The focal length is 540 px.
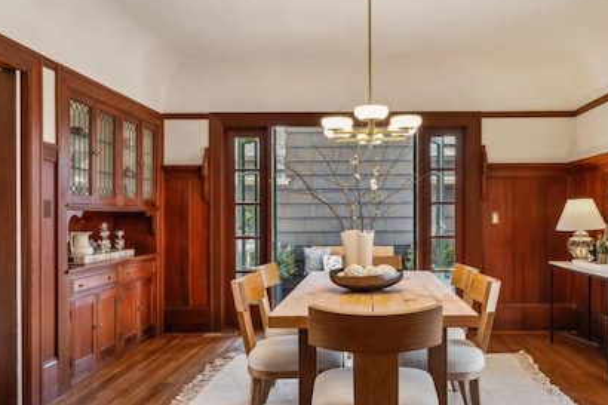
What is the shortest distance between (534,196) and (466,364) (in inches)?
132

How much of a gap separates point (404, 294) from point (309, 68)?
3.37m

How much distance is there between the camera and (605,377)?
371 centimetres

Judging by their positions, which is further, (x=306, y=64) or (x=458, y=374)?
(x=306, y=64)

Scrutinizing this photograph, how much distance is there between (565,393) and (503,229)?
7.58ft

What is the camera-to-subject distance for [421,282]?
11.2 ft

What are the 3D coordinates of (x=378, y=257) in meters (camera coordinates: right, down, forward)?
(0.63, 0.46, 4.39)

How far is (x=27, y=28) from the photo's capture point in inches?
142

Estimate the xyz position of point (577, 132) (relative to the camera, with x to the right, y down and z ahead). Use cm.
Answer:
(284, -73, 531)

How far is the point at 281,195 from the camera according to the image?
346 inches

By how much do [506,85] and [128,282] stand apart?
4.20m

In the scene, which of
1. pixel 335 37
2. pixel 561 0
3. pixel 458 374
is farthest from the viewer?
pixel 335 37

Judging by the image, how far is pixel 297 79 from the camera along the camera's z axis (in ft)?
18.8

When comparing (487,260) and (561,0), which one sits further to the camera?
(487,260)

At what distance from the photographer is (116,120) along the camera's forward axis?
4.90 metres

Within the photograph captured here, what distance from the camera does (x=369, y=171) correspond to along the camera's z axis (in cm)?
838

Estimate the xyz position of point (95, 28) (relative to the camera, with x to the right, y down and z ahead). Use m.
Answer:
(-1.59, -1.34, 4.41)

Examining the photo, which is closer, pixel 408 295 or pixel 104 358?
pixel 408 295

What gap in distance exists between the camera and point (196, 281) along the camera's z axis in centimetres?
577

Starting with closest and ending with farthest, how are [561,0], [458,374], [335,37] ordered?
[458,374] → [561,0] → [335,37]

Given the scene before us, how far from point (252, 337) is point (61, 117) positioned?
2.20 meters

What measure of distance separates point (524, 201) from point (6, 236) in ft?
15.0

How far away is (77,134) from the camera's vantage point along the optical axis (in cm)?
428
